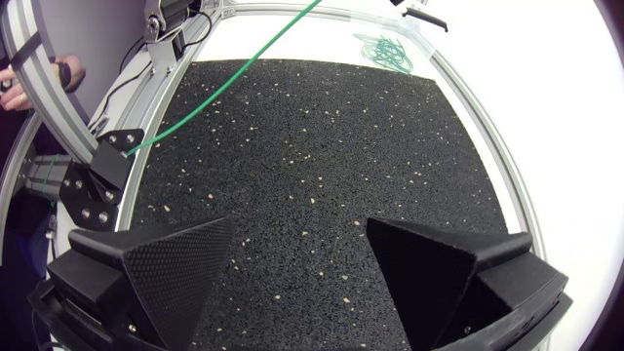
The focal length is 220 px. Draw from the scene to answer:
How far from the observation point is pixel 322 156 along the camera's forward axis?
0.981ft

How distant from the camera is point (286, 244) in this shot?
0.754ft

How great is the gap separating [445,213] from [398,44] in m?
0.392

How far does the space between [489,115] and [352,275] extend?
52.0 centimetres

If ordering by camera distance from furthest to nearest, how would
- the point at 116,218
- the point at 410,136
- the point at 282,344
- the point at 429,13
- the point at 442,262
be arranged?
the point at 429,13
the point at 410,136
the point at 116,218
the point at 282,344
the point at 442,262

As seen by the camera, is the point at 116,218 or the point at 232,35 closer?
the point at 116,218

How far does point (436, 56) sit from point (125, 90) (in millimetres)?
875

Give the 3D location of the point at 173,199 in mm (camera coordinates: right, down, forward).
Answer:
(-162, 44, 241)

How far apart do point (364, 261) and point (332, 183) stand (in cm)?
10.4

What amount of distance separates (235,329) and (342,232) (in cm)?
16.1

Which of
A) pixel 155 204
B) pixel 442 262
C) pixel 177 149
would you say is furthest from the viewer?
pixel 177 149

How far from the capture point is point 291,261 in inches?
8.64

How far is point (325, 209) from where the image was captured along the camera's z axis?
0.844 feet

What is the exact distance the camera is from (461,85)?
464 millimetres

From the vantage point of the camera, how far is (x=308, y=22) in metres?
0.597

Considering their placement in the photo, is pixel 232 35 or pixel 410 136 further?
pixel 232 35

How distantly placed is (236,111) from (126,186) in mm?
200

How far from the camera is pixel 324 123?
0.334 metres

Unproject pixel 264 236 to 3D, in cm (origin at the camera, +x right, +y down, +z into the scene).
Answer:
(-4.2, 7.9, 23.2)

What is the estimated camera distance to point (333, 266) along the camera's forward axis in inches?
8.68

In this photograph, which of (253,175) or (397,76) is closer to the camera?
(253,175)

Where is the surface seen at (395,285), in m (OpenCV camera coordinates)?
(0.035, 0.046, 0.071)

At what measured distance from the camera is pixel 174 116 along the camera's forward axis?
0.315 meters
